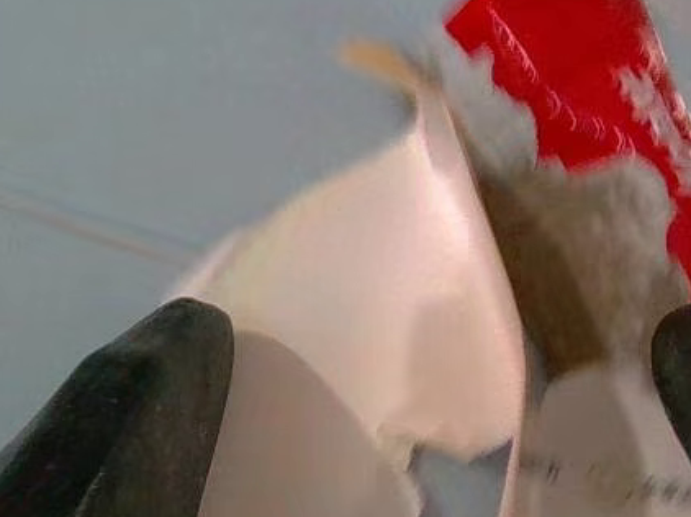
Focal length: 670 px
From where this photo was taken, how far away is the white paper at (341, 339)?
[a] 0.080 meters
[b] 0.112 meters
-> b
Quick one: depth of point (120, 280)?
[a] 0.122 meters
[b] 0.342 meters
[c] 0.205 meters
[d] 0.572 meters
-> a
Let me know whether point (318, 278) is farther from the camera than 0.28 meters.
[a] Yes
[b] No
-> b
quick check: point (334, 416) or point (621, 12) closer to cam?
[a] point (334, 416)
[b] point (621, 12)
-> a
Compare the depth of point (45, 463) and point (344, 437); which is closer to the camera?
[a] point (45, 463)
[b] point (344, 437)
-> a
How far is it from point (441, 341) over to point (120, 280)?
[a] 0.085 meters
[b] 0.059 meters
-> b
